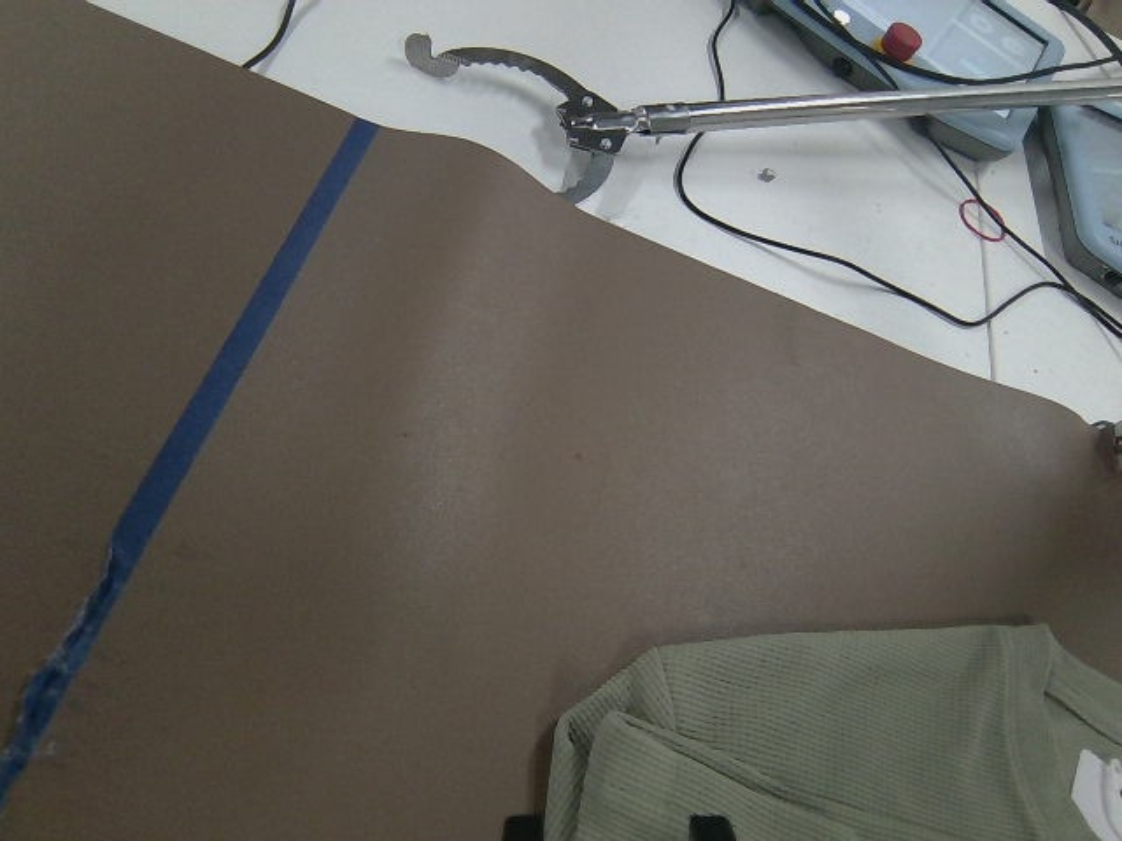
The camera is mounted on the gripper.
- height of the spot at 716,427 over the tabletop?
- 0.0 centimetres
